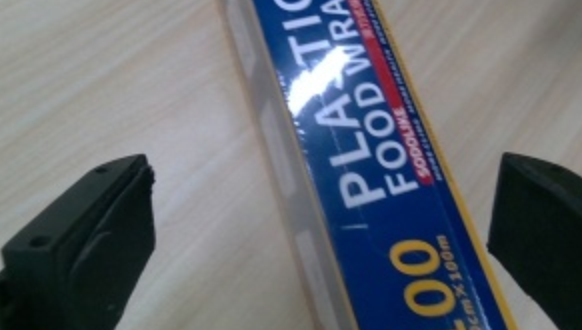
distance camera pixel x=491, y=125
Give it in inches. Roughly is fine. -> about 9 in
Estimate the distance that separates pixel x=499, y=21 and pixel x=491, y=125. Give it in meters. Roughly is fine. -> about 0.07 m
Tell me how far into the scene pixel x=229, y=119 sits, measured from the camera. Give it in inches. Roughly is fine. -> about 8 in
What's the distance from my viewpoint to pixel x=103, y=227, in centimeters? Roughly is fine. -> about 8 cm
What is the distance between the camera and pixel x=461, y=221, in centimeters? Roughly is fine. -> about 14 cm
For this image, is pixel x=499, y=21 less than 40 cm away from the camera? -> yes
